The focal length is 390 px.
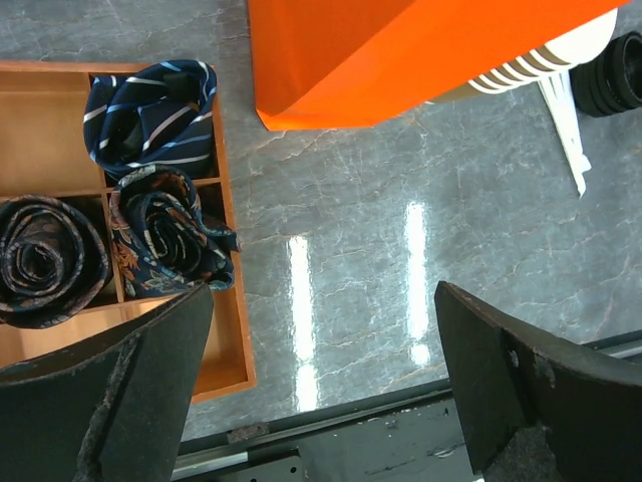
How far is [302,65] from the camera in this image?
25.2cm

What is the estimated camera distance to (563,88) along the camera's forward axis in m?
0.508

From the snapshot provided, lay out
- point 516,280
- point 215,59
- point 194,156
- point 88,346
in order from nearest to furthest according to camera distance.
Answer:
point 88,346 < point 194,156 < point 215,59 < point 516,280

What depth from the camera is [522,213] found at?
498 mm

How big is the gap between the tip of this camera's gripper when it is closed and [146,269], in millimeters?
168

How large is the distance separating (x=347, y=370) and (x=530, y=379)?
13.83 inches

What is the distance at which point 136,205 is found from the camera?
0.840ft

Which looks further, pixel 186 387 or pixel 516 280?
pixel 516 280

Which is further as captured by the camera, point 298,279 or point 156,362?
point 298,279

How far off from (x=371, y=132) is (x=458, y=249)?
0.172 m

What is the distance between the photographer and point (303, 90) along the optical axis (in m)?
0.263

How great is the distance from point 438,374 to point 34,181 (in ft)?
1.446

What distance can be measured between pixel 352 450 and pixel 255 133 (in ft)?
1.125

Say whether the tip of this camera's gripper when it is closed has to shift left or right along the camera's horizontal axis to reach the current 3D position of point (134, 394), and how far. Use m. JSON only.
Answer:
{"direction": "left", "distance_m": 0.043}

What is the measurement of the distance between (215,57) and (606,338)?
64.2 cm

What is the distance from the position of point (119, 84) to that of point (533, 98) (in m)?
0.470

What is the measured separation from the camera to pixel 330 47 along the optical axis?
21.6 cm

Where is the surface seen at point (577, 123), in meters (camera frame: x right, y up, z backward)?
(0.334, 0.159, -0.520)

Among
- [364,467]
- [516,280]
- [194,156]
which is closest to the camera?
[194,156]

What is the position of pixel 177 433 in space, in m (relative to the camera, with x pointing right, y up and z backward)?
(-0.044, -0.056, -0.115)

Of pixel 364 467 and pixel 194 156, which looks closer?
pixel 194 156

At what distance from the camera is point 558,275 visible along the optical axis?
0.530m

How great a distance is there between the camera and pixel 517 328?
98mm

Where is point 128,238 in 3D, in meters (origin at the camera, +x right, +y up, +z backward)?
(-0.129, 0.003, -0.256)

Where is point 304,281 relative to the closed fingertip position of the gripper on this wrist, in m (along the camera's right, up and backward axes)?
(-0.021, -0.020, -0.243)

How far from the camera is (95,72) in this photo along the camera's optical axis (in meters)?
0.273

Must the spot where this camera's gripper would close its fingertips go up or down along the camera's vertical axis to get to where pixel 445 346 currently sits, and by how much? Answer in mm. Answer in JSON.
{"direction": "down", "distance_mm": 18}
